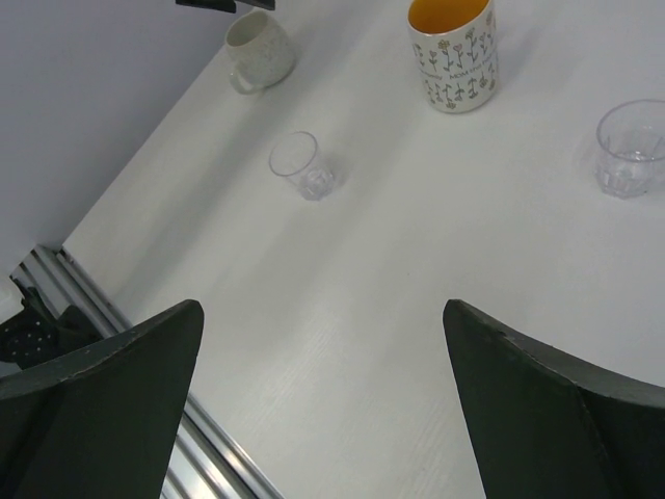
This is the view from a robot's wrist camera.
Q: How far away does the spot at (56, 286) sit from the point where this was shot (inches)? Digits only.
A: 26.1
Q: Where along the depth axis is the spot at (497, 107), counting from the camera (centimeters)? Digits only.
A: 47.5
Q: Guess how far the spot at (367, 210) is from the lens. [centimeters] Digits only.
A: 48.7
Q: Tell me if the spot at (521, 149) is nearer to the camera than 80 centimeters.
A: Yep.
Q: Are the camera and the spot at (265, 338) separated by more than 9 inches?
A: Yep.
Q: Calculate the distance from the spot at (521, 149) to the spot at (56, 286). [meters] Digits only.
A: 0.717
